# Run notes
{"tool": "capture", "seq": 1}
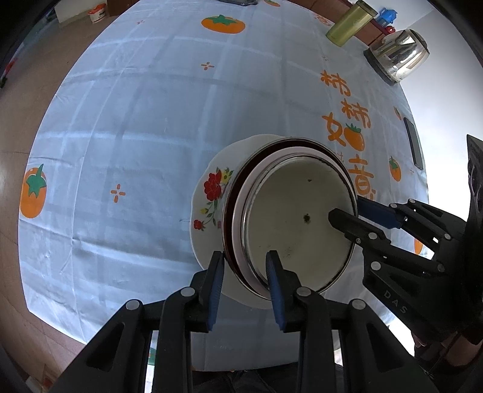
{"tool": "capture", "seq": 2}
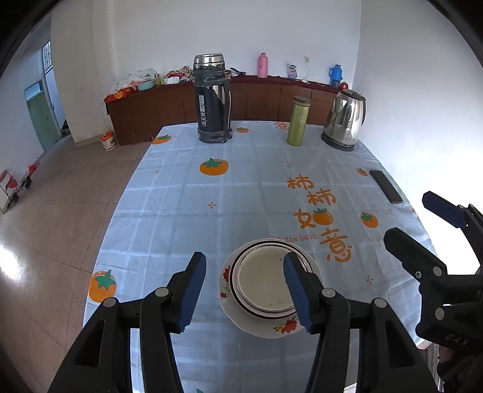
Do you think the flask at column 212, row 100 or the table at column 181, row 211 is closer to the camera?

The table.

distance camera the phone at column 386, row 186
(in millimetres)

512mm.

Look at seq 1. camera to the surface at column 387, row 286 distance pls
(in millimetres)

75mm.

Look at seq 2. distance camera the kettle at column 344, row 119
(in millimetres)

592mm.

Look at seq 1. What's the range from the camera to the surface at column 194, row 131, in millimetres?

204mm.

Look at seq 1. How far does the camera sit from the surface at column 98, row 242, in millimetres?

166mm.

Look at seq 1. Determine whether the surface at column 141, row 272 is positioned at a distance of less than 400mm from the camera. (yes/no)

Yes.

